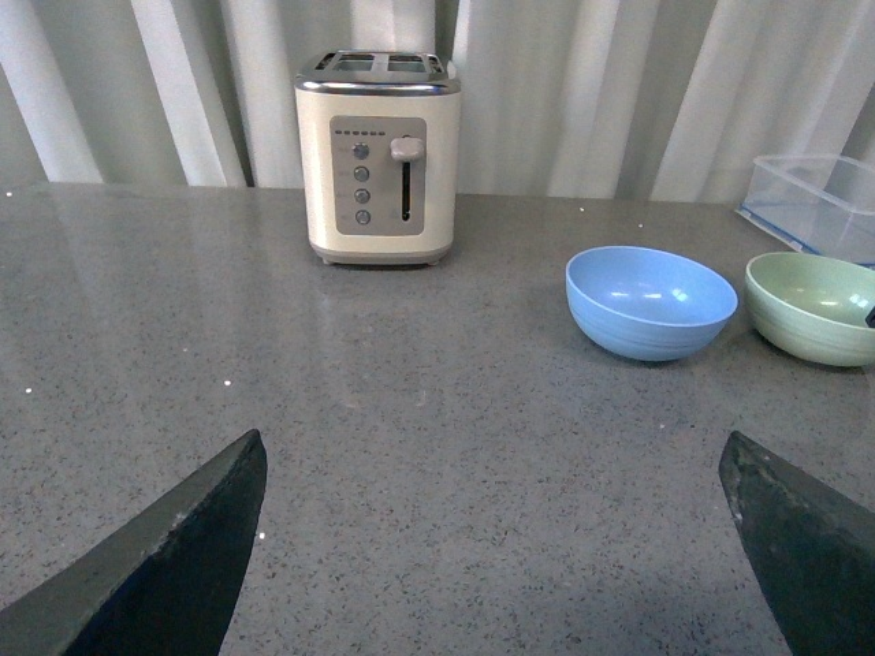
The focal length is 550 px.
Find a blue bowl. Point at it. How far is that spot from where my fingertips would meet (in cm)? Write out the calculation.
Where the fingertips would meet: at (485, 451), depth: about 10.2 cm
Blue bowl: at (648, 304), depth: about 48.8 cm
Ahead = object depth - fingertip depth = 48.8 - 10.2 = 38.6 cm
Right of the fingertips: about 18.1 cm
Down from the fingertips: about -5.0 cm
Total distance = sqrt(ahead^2 + right^2 + down^2) = sqrt(38.6^2 + 18.1^2 + (-5.0)^2) = 42.9 cm
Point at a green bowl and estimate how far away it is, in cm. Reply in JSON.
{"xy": [812, 320], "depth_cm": 40.7}
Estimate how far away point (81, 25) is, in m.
0.68
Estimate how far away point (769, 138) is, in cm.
75.7
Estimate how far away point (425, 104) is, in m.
0.47
